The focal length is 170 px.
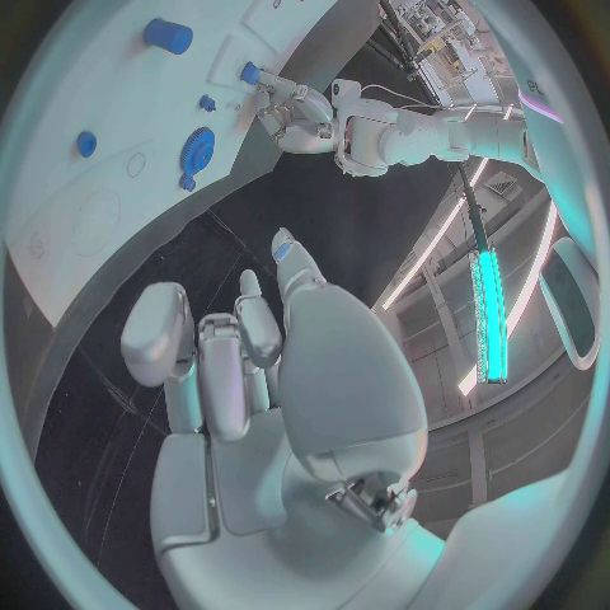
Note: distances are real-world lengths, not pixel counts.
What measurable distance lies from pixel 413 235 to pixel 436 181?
0.420m

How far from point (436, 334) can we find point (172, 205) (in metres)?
3.106

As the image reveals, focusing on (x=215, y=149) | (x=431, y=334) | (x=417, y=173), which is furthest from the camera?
(x=431, y=334)

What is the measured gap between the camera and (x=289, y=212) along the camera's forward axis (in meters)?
0.984

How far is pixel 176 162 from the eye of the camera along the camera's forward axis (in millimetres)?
165

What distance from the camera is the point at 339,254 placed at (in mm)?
1141

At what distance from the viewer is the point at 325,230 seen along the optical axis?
3.474 ft

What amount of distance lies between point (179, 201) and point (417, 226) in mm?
1457

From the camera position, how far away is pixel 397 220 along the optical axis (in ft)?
3.480

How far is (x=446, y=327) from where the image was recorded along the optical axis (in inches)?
66.91

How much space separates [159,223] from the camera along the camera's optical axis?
0.718 ft

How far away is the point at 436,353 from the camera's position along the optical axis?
2.072 metres

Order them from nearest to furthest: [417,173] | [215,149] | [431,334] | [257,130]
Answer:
[215,149] → [257,130] → [417,173] → [431,334]

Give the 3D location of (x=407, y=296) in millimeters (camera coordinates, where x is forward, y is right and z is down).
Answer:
(2833, 2015, -119)

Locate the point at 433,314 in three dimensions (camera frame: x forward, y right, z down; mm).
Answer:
(2241, 2148, 126)

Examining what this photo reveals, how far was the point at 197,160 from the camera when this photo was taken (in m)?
0.182

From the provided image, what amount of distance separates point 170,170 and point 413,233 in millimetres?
1454

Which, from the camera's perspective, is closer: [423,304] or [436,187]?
[436,187]

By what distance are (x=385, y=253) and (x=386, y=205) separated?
0.949 ft

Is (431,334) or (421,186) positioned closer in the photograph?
(421,186)

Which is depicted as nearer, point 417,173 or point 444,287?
point 417,173

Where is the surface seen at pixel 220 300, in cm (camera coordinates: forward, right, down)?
(83.3, -40.7, -1.7)

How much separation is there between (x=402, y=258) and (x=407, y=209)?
31.0 centimetres
